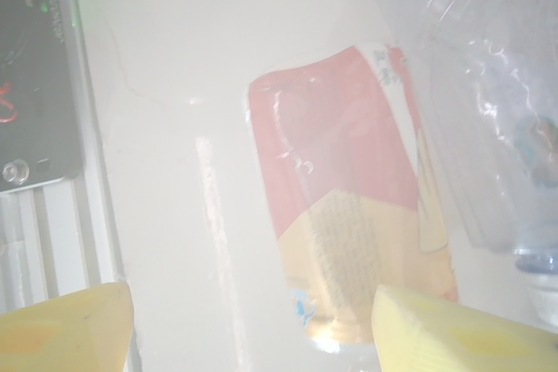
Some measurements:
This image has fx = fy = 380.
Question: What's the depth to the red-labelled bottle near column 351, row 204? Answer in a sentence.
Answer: From where the picture was taken, the red-labelled bottle near column 351, row 204 is about 112 mm away.

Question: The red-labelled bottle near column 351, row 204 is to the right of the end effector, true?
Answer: Yes.

